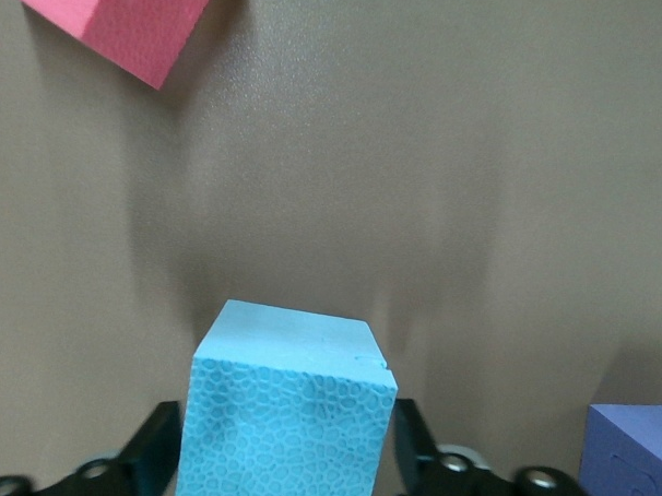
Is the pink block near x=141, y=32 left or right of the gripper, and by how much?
Left: 4.3 centimetres.
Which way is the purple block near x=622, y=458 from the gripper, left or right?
Right.
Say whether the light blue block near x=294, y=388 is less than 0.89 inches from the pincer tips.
No.
